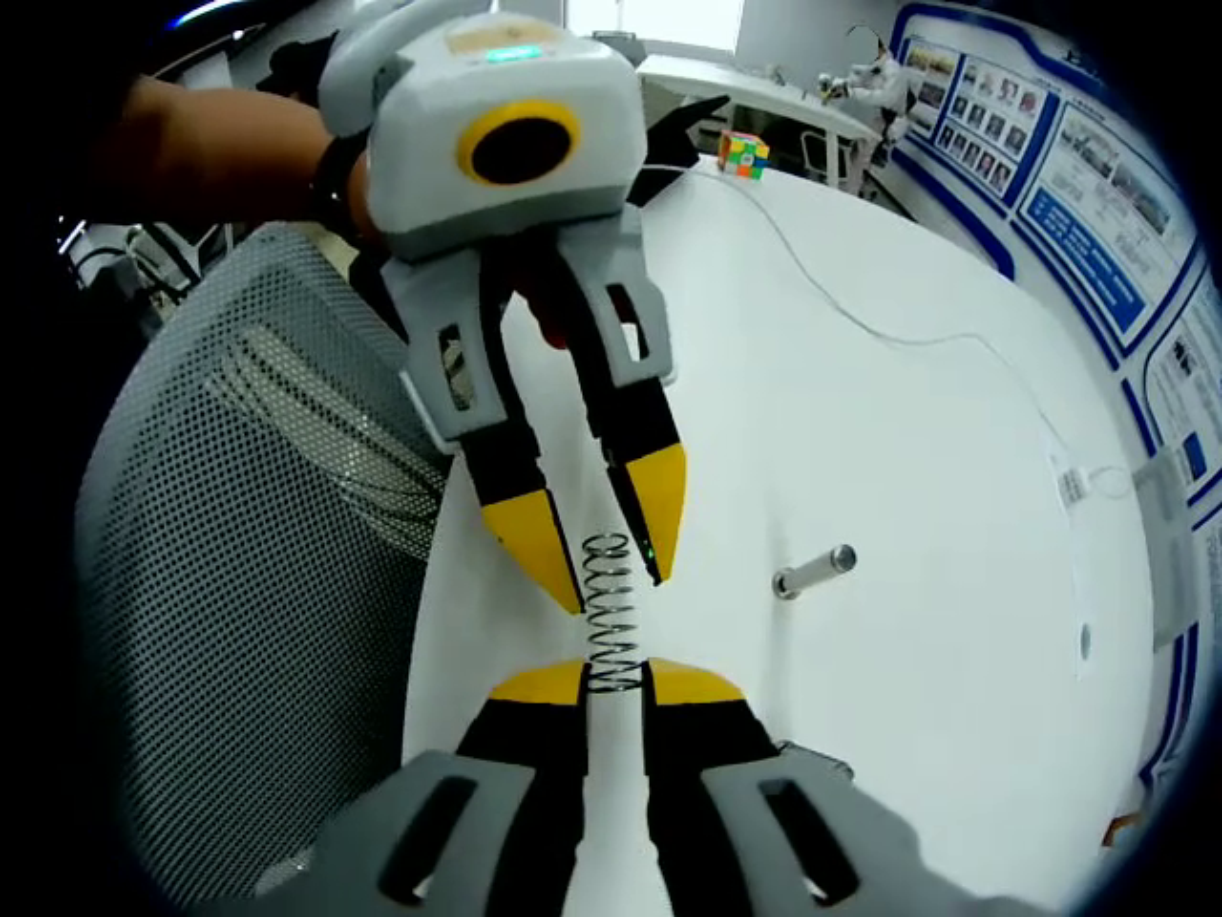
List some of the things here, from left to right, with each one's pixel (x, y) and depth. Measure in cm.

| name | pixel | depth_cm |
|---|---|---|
| colorful puzzle cube | [743, 155] | 40.4 |
| silver metal cylinder | [787, 583] | 18.0 |

